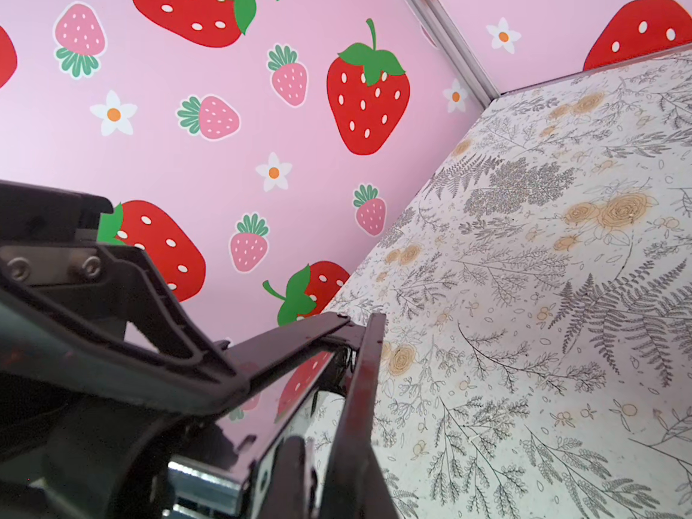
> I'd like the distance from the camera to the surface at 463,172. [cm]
Roughly 66.1 centimetres.
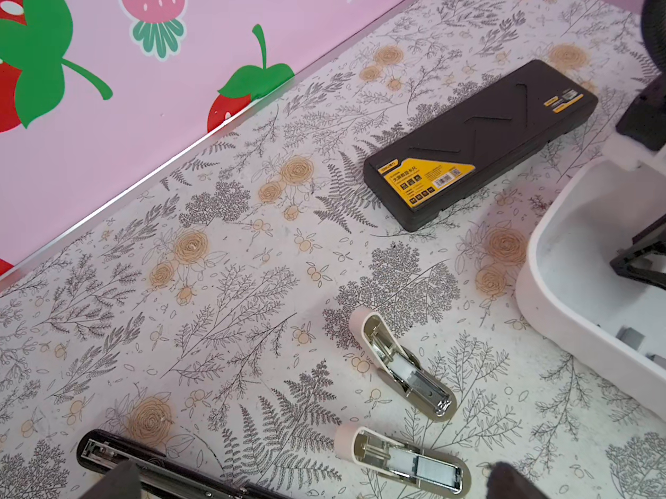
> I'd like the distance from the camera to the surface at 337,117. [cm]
Roughly 46.6 centimetres.
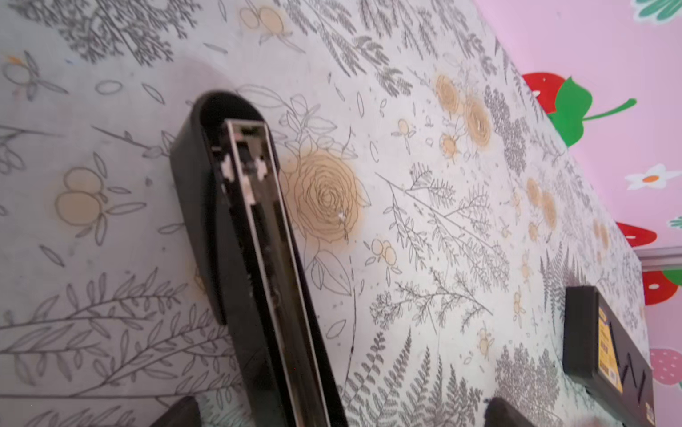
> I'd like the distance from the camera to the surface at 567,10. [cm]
Roughly 31.3 centimetres.
